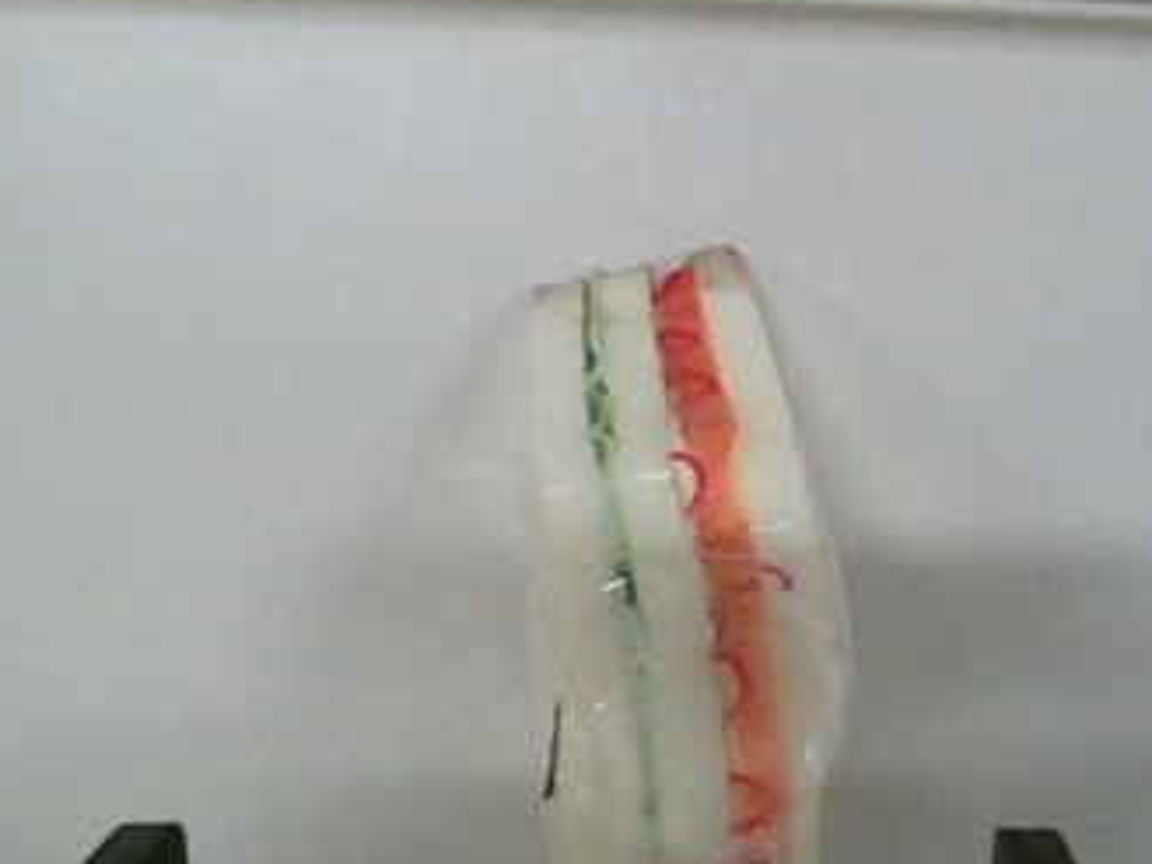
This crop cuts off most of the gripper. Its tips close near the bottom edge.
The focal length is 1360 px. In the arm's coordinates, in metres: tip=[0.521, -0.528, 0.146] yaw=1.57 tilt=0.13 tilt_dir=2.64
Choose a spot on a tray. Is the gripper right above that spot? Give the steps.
Tray: at (152, 257)
Spot straight below the gripper: (605, 691)
Offset right in the picture ≈ -0.096 m
Offset up in the picture ≈ 0.080 m
Picture right, in the arm's axes = (cos(yaw), sin(yaw)) = (cos(1.57), sin(1.57)) = (0.001, 1.000)
Picture up, in the arm's axes = (-sin(yaw), cos(yaw)) = (-1.000, 0.001)
Move = offset right × picture right + offset up × picture up = -0.096 × (0.001, 1.000) + 0.080 × (-1.000, 0.001) = (-0.080, -0.096) m
Target = tip + move = (0.521, -0.528) + (-0.080, -0.096) = (0.441, -0.624) m
Length of the move = √((-0.080)² + (-0.096)²) = 0.125 m
Lined up (within 0.02 m)? 0.125 ≥ 0.02, so no
